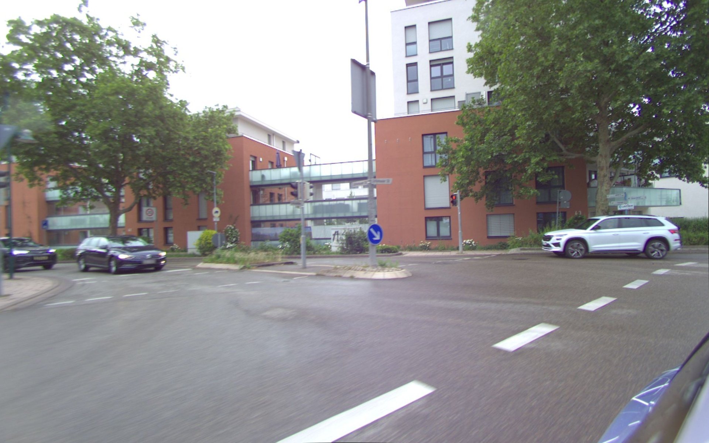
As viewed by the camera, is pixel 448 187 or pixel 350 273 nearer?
pixel 350 273

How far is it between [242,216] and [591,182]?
1005 inches

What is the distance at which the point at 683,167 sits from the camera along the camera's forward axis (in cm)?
1983

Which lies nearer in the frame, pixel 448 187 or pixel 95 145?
pixel 95 145

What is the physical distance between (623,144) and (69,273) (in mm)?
25801

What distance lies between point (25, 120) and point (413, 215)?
2256cm

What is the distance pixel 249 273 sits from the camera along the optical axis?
12161 millimetres

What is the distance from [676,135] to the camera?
18459 millimetres

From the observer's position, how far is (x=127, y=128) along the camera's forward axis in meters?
19.7

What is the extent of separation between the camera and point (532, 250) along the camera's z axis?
675 inches

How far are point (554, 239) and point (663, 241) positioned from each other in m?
3.64

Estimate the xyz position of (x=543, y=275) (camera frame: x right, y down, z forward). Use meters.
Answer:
(5.18, 1.49, 9.82)

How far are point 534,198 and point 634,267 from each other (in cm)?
1362

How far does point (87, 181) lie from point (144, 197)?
6.08 metres

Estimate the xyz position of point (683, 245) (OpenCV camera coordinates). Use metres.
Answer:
(12.55, 1.02, 13.79)

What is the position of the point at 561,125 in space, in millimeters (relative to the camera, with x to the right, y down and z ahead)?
(12236, -5110, 21170)

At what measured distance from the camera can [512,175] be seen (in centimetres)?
2447

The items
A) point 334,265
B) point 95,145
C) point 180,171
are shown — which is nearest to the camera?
point 334,265

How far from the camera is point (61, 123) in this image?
20863 millimetres

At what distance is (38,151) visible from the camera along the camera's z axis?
74.3ft

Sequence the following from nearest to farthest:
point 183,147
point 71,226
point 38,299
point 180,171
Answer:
point 38,299 → point 180,171 → point 183,147 → point 71,226

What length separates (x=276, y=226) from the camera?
35100 mm

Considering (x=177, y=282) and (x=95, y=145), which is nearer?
(x=177, y=282)
